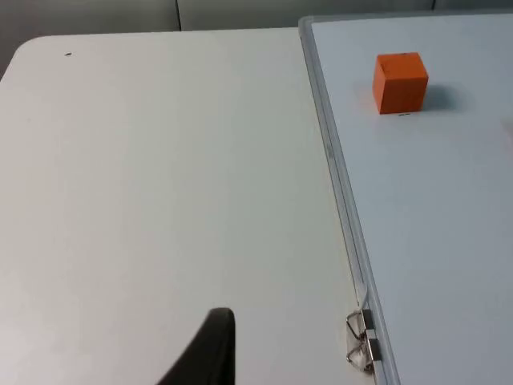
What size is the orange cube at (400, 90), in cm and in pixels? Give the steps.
Physical size ≈ 6.9 cm
Edge pixels: (400, 54), (400, 112)
Apparent size = 112 - 54 = 58 px
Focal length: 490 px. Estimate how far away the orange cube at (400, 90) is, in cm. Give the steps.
Distance from the camera = focal length · physical size / apparent size = 490 · 6.9 / 58 = 58.3 cm
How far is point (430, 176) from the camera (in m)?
0.536
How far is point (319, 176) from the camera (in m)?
0.549
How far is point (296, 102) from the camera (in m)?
0.639
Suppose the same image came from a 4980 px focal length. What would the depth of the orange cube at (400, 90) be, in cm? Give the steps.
Distance from the camera = focal length · physical size / apparent size = 4980 · 6.9 / 58 = 592.4 cm
